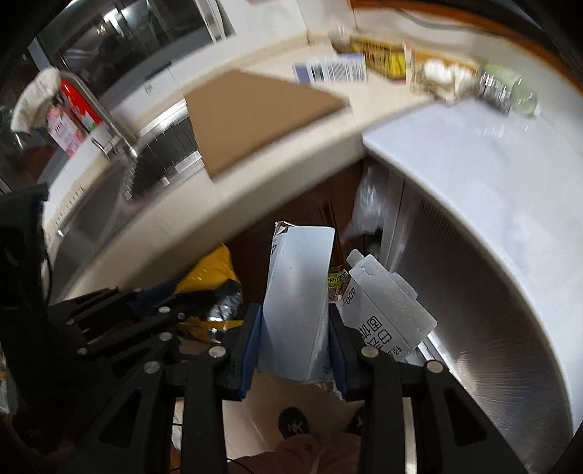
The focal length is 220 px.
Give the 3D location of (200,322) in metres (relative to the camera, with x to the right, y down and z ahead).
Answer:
(-0.062, 0.048, 0.136)

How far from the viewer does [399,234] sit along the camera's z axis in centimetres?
26.7

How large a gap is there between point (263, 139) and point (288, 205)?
0.08 m

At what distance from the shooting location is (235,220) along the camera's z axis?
195 millimetres

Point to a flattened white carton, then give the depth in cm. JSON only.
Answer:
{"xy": [297, 292], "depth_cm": 11.4}

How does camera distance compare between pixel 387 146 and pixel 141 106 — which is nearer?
pixel 387 146

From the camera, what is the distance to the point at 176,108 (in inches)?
17.31

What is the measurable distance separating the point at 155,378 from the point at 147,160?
523mm

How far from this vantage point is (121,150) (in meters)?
0.39

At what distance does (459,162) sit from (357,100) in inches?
5.37

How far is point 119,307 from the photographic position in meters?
0.12

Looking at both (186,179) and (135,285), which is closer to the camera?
(135,285)

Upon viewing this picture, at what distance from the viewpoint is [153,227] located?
7.59 inches

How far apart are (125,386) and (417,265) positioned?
33.0 centimetres

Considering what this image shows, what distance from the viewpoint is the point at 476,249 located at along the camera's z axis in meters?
0.11

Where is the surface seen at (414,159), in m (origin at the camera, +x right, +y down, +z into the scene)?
(0.098, -0.073, 0.150)

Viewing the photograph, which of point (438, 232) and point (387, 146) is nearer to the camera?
point (387, 146)

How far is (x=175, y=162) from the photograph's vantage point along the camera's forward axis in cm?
45.9
